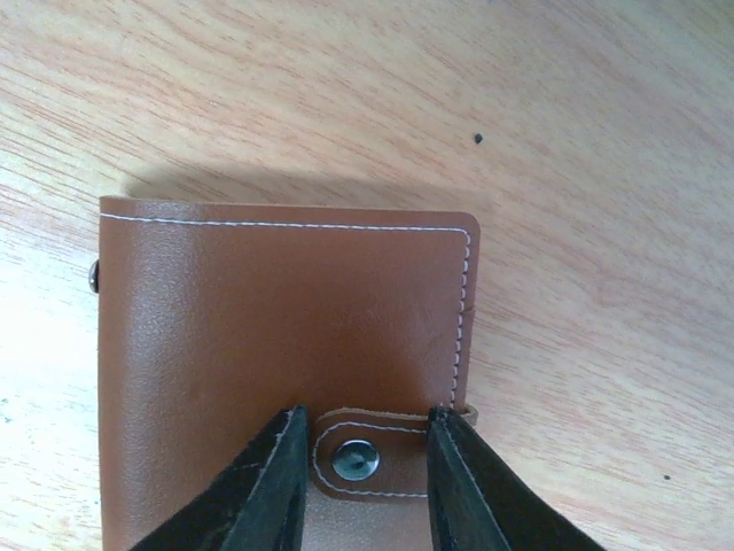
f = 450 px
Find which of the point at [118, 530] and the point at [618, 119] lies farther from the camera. The point at [618, 119]
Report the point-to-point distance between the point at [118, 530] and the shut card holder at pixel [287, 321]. 5.7 centimetres
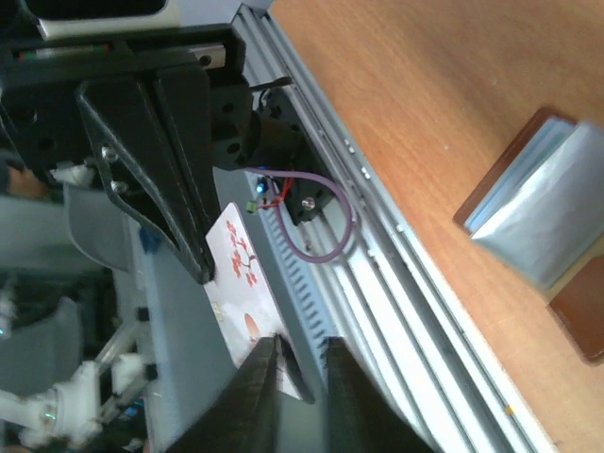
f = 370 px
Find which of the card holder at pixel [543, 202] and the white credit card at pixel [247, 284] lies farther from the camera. The card holder
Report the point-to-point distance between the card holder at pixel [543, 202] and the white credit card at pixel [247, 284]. 21.3 centimetres
